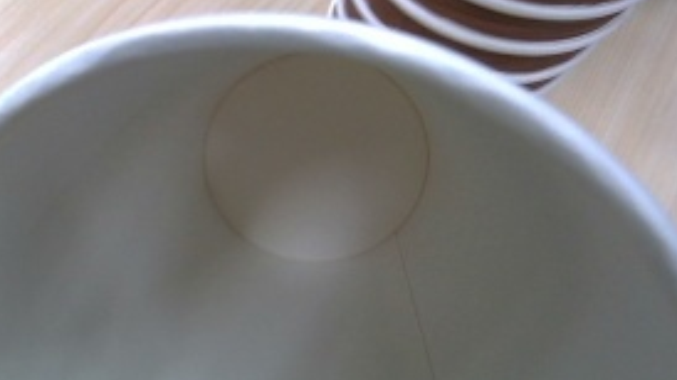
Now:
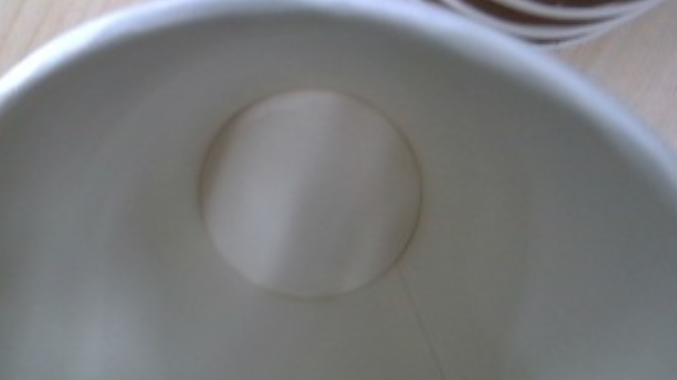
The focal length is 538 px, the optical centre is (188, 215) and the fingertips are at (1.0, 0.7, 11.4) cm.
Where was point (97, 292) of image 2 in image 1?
[106, 276]
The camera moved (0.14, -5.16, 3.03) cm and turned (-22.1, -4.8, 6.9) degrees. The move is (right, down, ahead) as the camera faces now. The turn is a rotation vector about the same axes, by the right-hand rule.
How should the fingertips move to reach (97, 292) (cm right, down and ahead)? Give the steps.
Same point in image 1: (106, 276)
Lens distortion: small
Without the rotation = (106, 276) rotated by (22.1, 4.8, -6.9) degrees = (146, 72)
Parallax in y = 72 − 292 = -220 px
Pixels from centre = 72 − 215 = -143 px
Depth = (focal length × move down − pixels from centre × move ahead) ÷ parallax = (538 × (-5.16) − (-143) × 3.03) ÷ (-220) = (-2776.08 − (-433.29)) ÷ (-220) = -2342.79 ÷ (-220) = 10.6 cm
Right of the camera = (x − centre x) × depth ÷ focal length = (97 − 188) × 10.6 ÷ 538 = -1.8 cm
Down from the camera = (y − centre y) × depth ÷ focal length = (292 − 215) × 10.6 ÷ 538 = 1.5 cm
Offset = (right, down, depth) − fingertips = (-1.8, 1.5, 10.6) − (1.0, 0.7, 11.4) = (-2.8, 0.8, -0.8) cm
Would closing now pinch that exact spot? maybe
